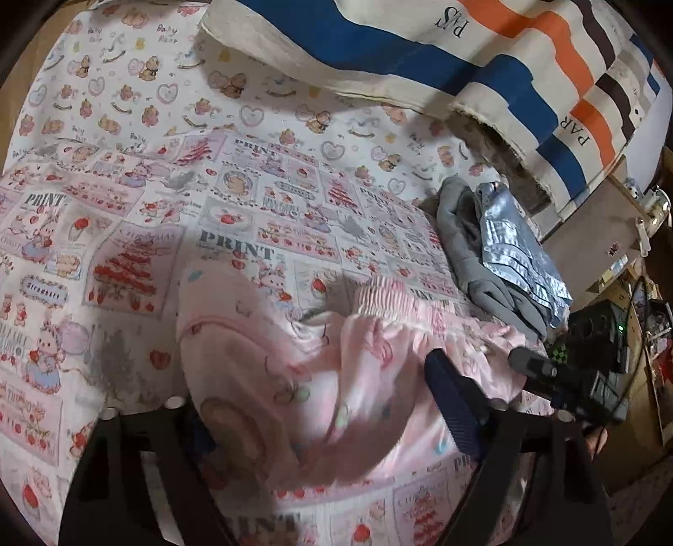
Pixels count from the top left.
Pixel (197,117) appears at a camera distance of 26 centimetres.
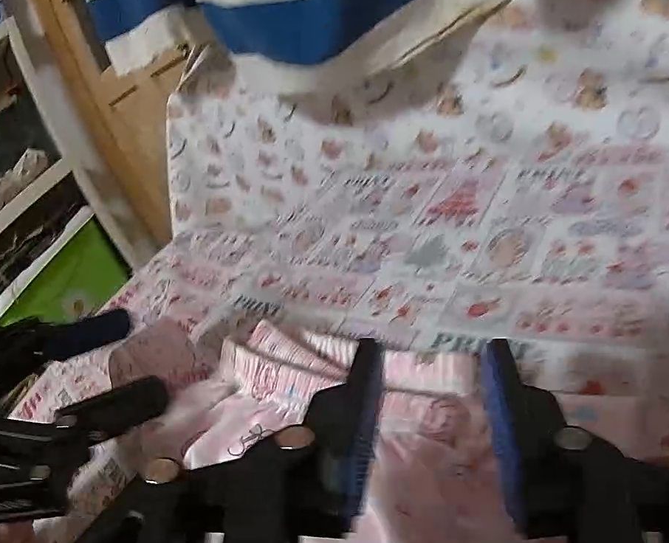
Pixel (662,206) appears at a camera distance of 22 centimetres.
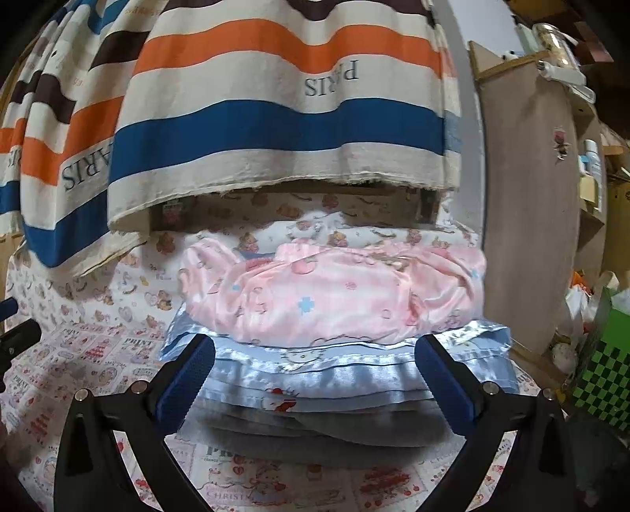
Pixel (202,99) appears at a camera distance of 21 centimetres.
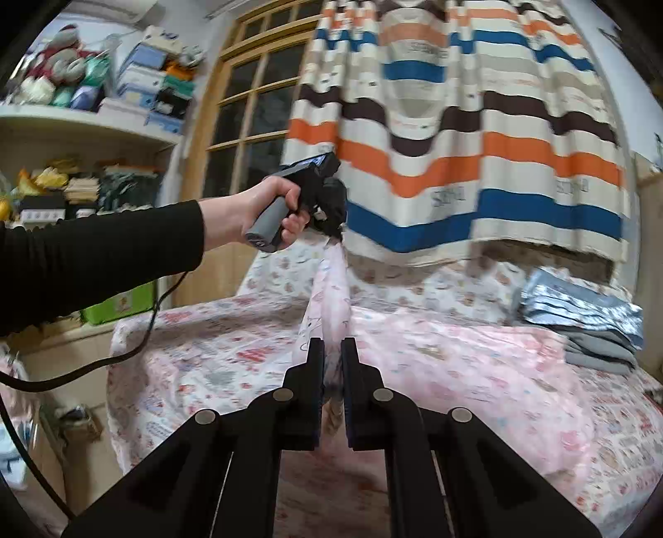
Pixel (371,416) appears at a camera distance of 7 centimetres.
